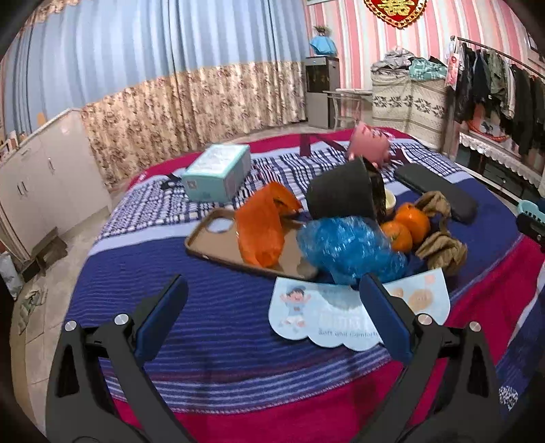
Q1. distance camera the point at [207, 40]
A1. ~63.3 in

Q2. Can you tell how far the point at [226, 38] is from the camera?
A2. ~67.1 in

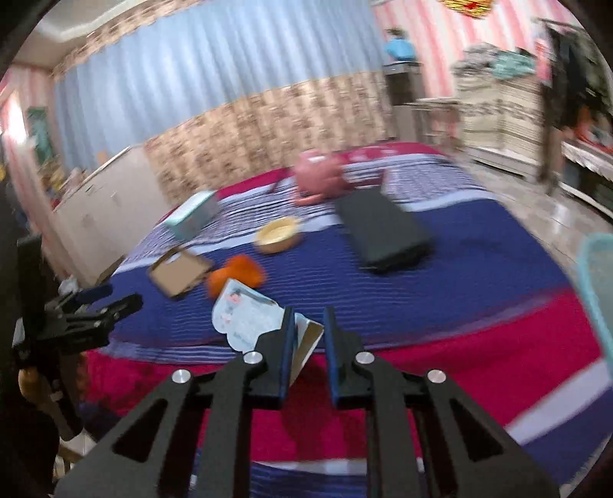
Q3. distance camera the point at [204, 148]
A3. ~79.6 in

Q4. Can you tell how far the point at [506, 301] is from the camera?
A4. ~5.2 in

